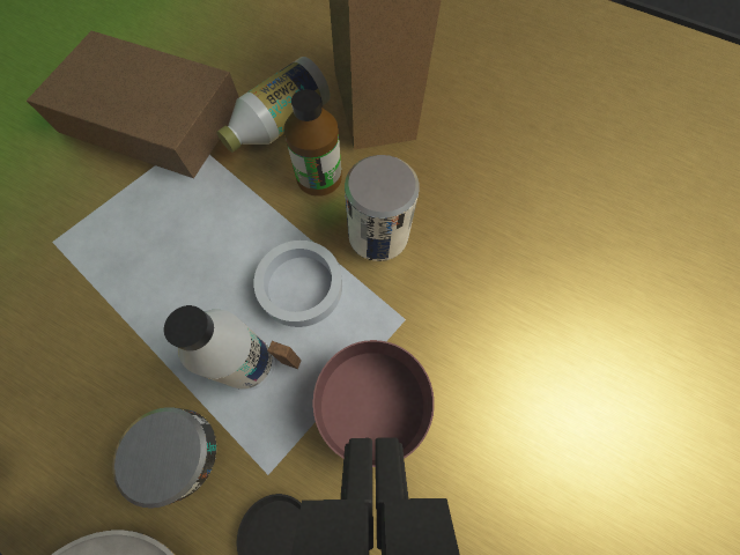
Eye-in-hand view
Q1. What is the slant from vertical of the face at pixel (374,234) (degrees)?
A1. 0°

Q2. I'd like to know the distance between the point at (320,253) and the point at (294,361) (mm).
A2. 126 mm

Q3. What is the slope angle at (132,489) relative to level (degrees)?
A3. 1°

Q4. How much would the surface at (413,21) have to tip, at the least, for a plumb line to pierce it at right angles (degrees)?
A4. 90°

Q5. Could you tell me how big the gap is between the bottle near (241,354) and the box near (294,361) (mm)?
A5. 8 mm

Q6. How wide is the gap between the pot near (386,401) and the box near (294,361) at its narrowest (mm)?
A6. 33 mm

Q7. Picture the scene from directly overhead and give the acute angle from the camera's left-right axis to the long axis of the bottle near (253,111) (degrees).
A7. 45°

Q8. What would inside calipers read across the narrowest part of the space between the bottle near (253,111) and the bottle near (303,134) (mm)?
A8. 40 mm

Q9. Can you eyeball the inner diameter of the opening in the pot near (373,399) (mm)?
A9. 108 mm

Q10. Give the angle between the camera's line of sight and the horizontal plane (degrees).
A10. 68°

